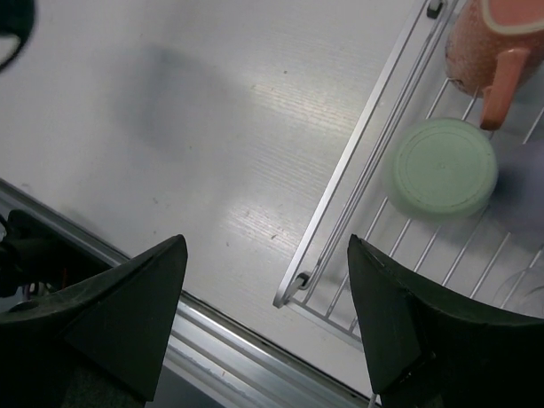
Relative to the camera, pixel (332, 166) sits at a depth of 36 cm.
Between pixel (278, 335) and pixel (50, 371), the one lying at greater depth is pixel (278, 335).
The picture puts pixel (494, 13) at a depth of 19 cm.
